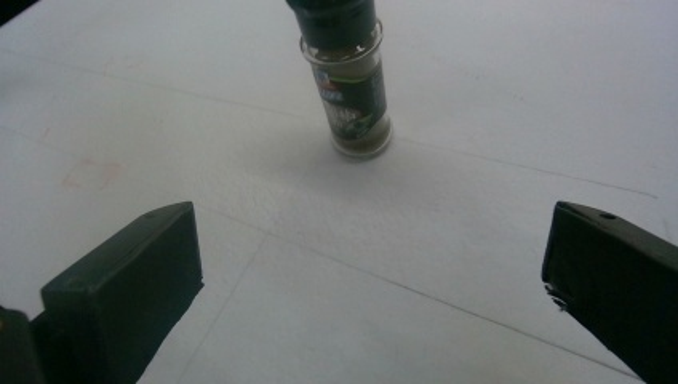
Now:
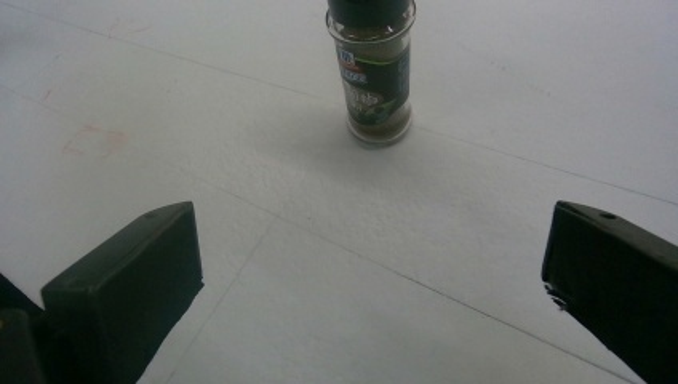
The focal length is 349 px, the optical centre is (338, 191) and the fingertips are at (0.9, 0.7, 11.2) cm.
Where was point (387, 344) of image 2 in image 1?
[379, 350]
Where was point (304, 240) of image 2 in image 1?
[295, 254]
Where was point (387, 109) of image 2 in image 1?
[366, 123]
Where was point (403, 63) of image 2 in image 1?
[376, 79]
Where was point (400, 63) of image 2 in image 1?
[373, 79]
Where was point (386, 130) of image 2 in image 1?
[367, 143]
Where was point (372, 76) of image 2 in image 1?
[347, 93]
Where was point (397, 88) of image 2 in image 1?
[373, 103]
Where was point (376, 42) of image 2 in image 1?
[348, 61]
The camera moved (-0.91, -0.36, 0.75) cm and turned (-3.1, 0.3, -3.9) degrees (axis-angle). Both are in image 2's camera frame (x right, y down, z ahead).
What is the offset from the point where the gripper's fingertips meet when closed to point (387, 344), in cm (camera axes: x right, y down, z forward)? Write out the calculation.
Match in image 1: (379, 350)
Lens distortion: small
Corrected for the turn = (379, 350) rotated by (3.1, -0.3, 3.9) degrees = (366, 330)
Shift in x = 366 - 387 = -21 px
Pixels from centre = 366 - 338 = 28 px
Depth = (focal length * move right - pixels from centre * move ahead) / shift = (349 * (-0.91) - 28 * 0.75) / (-21) = (-317.59 - 21) / (-21) = -338.59 / (-21) = 16.1 cm
Right of the camera = (x - centre x) * depth / focal length = (387 - 338) * 16.1 / 349 = 2.3 cm
Down from the camera = (y - centre y) * depth / focal length = (344 - 191) * 16.1 / 349 = 7.1 cm
Offset = (right, down, depth) - fingertips = (2.3, 7.1, 16.1) - (0.9, 0.7, 11.2) = (1.4, 6.4, 4.9) cm
Would the fingertips close on that exact spot? no
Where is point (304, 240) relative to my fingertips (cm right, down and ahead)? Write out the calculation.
Match in image 1: (295, 254)
Lens distortion: small
Corrected for the turn = (295, 254) rotated by (3.1, -0.3, 3.9) degrees = (290, 232)
Shift in x = 290 - 304 = -14 px
Pixels from centre = 290 - 338 = -48 px
Depth = (focal length * move right - pixels from centre * move ahead) / shift = (349 * (-0.91) - (-48) * 0.75) / (-14) = (-317.59 - (-36)) / (-14) = -281.59 / (-14) = 20.1 cm
Right of the camera = (x - centre x) * depth / focal length = (304 - 338) * 20.1 / 349 = -2.0 cm
Down from the camera = (y - centre y) * depth / focal length = (240 - 191) * 20.1 / 349 = 2.8 cm
Offset = (right, down, depth) - fingertips = (-2.0, 2.8, 20.1) - (0.9, 0.7, 11.2) = (-2.9, 2.1, 8.9) cm
Would the fingertips close on that exact spot? no
